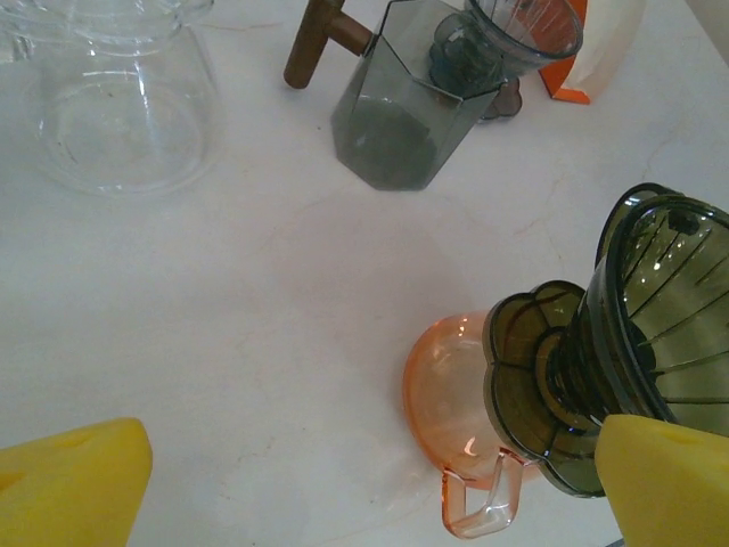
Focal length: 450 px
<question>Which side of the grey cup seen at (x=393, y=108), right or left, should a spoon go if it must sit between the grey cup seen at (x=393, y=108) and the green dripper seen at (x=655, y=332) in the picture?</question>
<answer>right</answer>
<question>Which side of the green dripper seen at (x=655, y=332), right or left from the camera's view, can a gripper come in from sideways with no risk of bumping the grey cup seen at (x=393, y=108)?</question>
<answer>right</answer>
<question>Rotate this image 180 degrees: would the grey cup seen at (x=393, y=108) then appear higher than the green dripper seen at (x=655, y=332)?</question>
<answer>no</answer>
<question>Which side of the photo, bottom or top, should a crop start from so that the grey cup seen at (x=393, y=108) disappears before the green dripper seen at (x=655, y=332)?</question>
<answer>top</answer>
